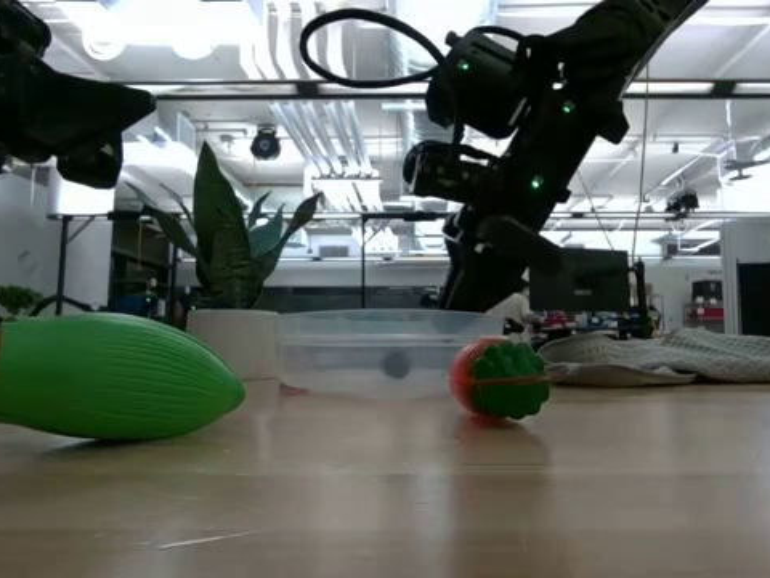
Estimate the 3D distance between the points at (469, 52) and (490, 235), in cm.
16.8
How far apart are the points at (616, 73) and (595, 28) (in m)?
0.035
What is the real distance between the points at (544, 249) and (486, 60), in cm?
16.9
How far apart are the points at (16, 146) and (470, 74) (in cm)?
33.3
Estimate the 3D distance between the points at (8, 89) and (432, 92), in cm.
28.7
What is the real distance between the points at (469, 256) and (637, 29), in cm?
21.0
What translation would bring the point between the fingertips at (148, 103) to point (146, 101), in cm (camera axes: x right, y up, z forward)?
0.1, 0.0, -0.4
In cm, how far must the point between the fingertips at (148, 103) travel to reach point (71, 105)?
4.8
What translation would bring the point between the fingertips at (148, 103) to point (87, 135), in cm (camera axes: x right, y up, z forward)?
-4.5, -2.3, 0.2
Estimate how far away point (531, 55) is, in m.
0.392
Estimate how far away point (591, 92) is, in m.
0.415
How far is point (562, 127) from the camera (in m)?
0.387
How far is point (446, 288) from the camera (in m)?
0.442
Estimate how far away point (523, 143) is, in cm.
39.5
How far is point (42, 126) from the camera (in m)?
0.350
